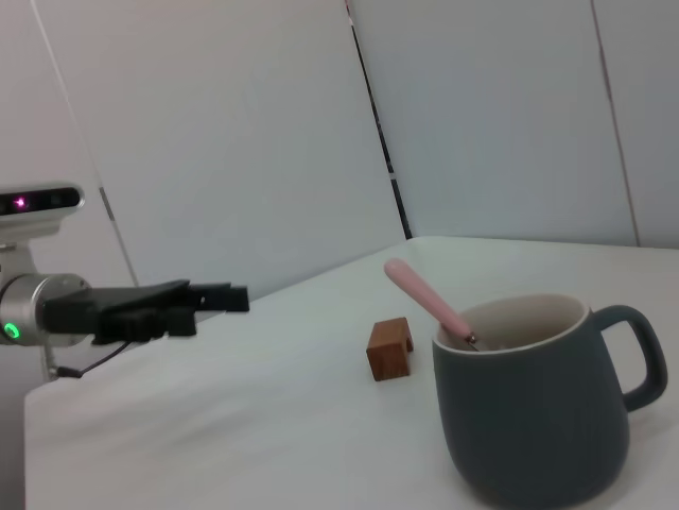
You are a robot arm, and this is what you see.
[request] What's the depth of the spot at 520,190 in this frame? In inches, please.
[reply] 31.0 inches from the camera.
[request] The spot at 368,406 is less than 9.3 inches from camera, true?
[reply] Nope
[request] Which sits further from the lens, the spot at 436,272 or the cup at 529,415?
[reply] The spot at 436,272, it's more distant.
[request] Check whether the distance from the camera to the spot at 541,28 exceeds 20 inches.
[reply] Yep
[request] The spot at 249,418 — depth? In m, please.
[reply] Approximately 0.517 metres.
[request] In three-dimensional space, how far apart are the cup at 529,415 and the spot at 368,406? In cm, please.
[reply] Approximately 18.8 centimetres.
